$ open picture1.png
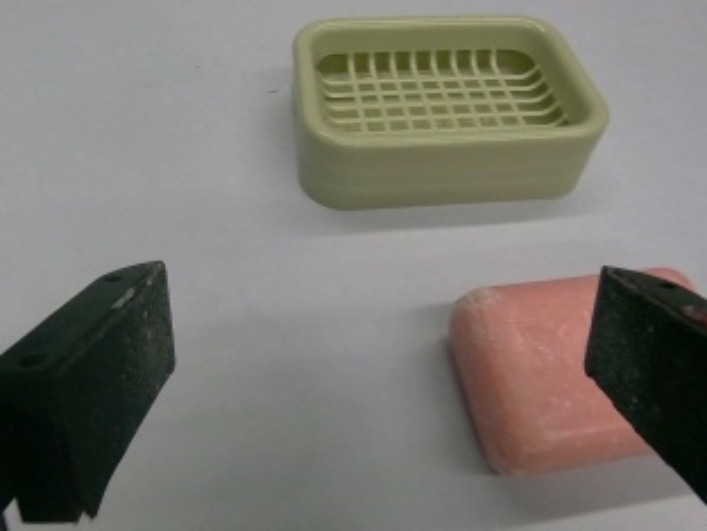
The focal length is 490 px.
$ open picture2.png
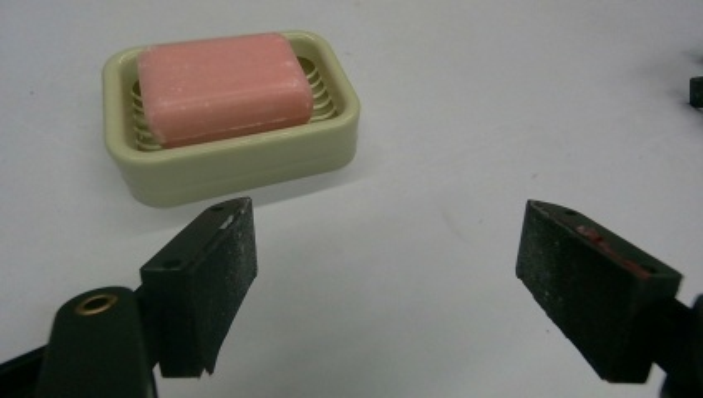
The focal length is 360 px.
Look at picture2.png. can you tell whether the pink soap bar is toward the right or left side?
left
